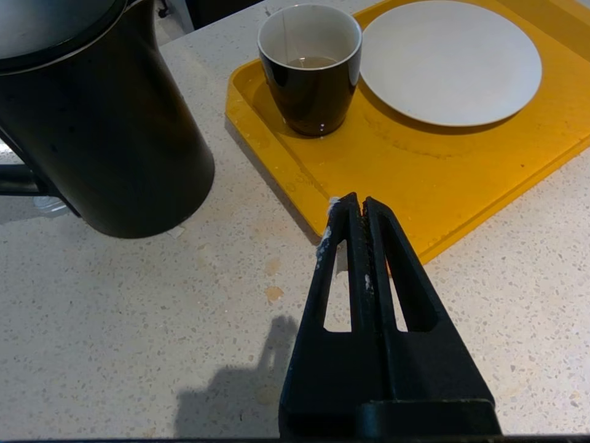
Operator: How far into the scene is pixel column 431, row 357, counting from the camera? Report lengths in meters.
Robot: 0.076
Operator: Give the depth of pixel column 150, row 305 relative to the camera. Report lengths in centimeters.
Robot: 32.5
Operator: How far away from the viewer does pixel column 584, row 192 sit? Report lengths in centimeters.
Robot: 34.7
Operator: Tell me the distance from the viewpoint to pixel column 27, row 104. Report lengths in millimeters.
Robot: 235
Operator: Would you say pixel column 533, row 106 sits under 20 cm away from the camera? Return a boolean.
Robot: False
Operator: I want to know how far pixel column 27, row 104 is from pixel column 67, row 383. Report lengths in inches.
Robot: 7.7
